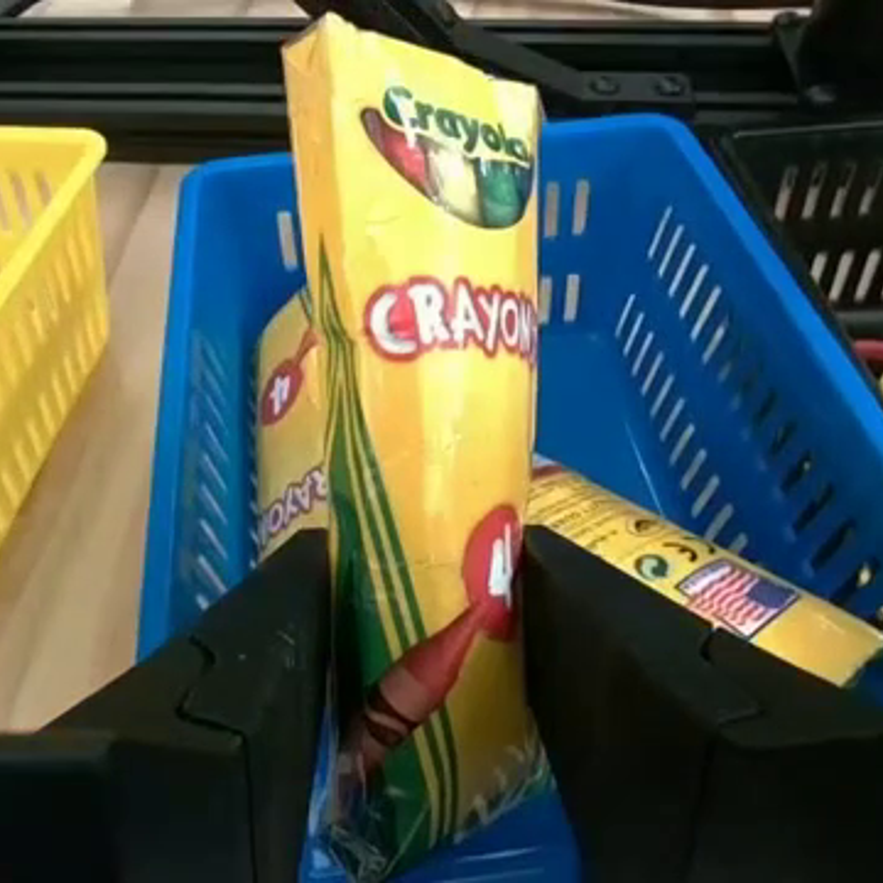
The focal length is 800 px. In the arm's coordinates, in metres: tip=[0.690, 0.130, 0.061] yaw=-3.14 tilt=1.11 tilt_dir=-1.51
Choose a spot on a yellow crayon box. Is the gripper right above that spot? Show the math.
Yellow crayon box: pixel (415, 369)
Going straight down, the gripper lands at: (439, 570)
Error right in the image: about -0.001 m
Error up in the image: about 0.000 m
Image right, in the arm's axes = (cos(yaw), sin(yaw)) = (cos(-3.14), sin(-3.14)) = (-1.000, -0.002)
Image up, in the arm's axes = (-sin(yaw), cos(yaw)) = (0.002, -1.000)
Move = error right * image right + error up * image up = -0.001 * (-1.000, -0.002) + 0.000 * (0.002, -1.000) = (0.001, 0.000) m
Goal = tip + move = (0.690, 0.130) + (0.001, 0.000) = (0.691, 0.130) m
Length of the move = sqrt(0.001^2 + 0.000^2) = 0.001 m
Lined up (within 0.02 m)? 0.001 < 0.02, so yes
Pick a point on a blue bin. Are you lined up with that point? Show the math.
Blue bin: pixel (194, 418)
Going straight down, the gripper lands at: (439, 570)
Error right in the image: about -0.040 m
Error up in the image: about 0.035 m
Image right, in the arm's axes = (cos(yaw), sin(yaw)) = (cos(-3.14), sin(-3.14)) = (-1.000, -0.002)
Image up, in the arm's axes = (-sin(yaw), cos(yaw)) = (0.002, -1.000)
Move = error right * image right + error up * image up = -0.040 * (-1.000, -0.002) + 0.035 * (0.002, -1.000) = (0.040, -0.035) m
Goal = tip + move = (0.690, 0.130) + (0.040, -0.035) = (0.730, 0.095) m
Length of the move = sqrt(0.040^2 + (-0.035)^2) = 0.053 m
Lined up (within 0.02 m)? 0.053 >= 0.02, so no
